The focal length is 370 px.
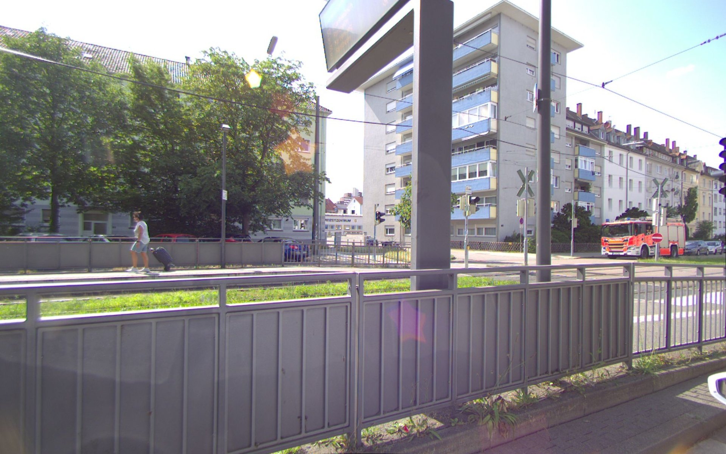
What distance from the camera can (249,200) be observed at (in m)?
23.9

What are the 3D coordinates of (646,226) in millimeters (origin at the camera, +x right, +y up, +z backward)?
(21434, 239, -28430)

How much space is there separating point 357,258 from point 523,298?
25.5ft

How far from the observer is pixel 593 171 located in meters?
50.3

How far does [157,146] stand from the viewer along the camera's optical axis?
810 inches

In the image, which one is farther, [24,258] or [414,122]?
[24,258]

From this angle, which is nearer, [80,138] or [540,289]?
[540,289]

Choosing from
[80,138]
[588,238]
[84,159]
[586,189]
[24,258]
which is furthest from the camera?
[586,189]

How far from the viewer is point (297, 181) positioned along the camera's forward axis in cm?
2171

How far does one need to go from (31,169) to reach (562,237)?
134 feet

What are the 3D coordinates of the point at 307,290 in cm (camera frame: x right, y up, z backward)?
(-145, -144, -923)

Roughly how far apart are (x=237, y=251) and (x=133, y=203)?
13.7 meters

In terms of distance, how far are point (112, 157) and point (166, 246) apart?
1182cm

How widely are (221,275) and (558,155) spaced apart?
42.4 metres

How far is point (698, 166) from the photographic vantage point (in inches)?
2887

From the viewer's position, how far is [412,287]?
975 cm

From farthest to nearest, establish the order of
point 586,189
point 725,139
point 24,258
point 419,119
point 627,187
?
1. point 627,187
2. point 586,189
3. point 24,258
4. point 725,139
5. point 419,119

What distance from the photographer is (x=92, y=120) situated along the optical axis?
61.8 feet

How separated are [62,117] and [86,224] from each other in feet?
52.8

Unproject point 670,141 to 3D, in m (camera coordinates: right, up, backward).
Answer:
(63.06, 17.50, -77.11)

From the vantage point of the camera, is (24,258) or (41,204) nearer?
(24,258)

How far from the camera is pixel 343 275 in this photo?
1199cm

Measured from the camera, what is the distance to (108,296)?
7.97m
